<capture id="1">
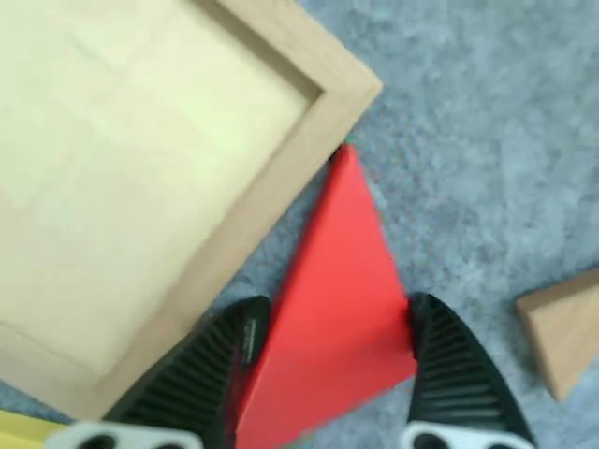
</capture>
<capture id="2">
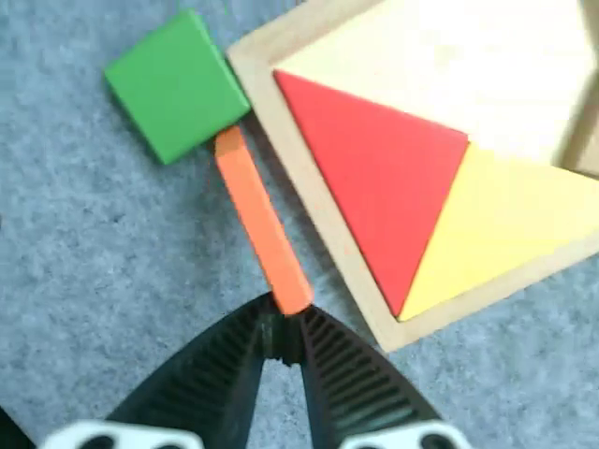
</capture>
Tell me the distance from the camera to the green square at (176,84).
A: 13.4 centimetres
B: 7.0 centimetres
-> A: 13.4 centimetres
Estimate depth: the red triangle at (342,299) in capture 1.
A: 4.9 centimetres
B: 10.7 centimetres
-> B: 10.7 centimetres
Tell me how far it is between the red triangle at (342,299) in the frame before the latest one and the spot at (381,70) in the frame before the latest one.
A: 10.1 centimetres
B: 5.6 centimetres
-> B: 5.6 centimetres
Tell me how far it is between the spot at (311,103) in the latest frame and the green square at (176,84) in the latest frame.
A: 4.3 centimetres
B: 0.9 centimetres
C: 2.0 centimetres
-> A: 4.3 centimetres
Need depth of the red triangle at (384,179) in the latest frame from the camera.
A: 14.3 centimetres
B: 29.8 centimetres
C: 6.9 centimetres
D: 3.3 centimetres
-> A: 14.3 centimetres
